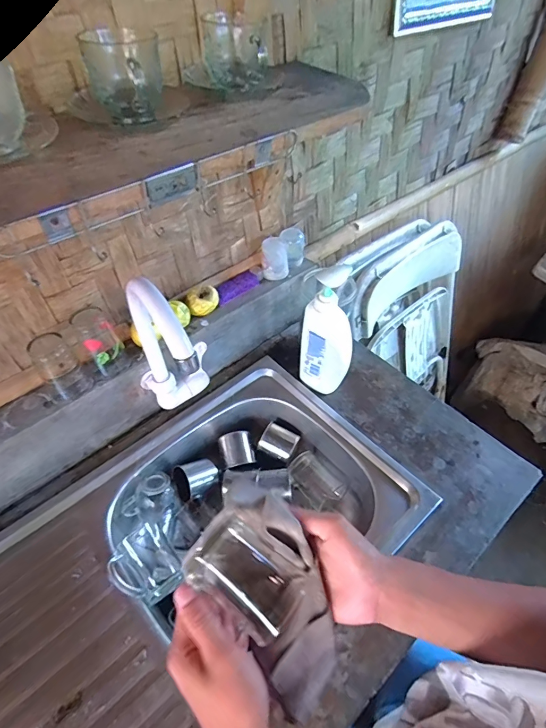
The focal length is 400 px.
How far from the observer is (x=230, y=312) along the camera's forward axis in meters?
0.74

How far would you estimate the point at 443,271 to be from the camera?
1.12 metres

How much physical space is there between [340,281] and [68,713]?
0.64 metres

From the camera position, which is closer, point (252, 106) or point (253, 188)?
point (252, 106)

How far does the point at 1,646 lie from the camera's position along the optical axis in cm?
49.2

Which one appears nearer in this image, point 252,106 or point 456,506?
point 252,106

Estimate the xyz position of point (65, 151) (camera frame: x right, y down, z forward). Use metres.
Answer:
(-0.215, -0.219, 0.420)

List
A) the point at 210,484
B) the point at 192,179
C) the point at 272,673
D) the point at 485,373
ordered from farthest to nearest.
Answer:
the point at 485,373 > the point at 210,484 > the point at 192,179 > the point at 272,673

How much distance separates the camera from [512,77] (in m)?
1.12

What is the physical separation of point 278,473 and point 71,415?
352mm

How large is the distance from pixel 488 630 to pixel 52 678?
49.1 centimetres

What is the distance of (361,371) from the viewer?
2.573 ft

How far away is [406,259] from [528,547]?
3.558ft

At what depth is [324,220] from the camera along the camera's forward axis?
0.89 meters

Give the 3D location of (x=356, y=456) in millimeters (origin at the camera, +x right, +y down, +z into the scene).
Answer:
(139, 156, 669)

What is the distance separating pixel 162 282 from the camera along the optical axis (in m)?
0.71

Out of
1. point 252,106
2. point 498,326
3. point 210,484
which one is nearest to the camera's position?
point 252,106

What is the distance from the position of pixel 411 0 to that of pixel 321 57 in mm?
234

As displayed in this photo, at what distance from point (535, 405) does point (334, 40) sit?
1441 mm

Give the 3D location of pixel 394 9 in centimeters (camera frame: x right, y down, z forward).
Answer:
(22.3, -64.9, 76.6)

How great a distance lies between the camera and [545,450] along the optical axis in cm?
161.1

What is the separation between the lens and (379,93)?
0.84m

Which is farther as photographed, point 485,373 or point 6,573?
point 485,373
